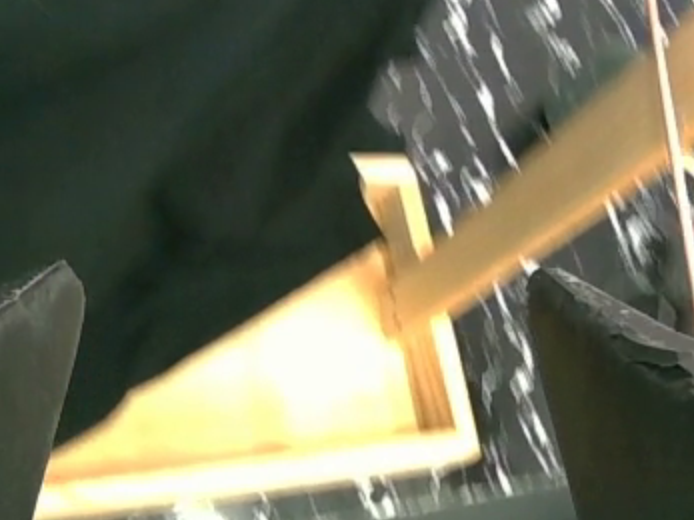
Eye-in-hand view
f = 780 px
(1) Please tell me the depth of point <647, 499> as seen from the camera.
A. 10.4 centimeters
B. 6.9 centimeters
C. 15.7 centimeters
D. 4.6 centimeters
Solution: A
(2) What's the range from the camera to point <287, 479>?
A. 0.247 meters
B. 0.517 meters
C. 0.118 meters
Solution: B
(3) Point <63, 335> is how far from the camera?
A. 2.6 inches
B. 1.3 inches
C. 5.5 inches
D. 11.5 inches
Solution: C
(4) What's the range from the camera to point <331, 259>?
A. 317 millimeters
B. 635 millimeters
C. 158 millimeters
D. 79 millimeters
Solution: B
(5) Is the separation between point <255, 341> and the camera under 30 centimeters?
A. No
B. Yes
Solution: A
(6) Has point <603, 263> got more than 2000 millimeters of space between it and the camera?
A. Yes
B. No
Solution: B
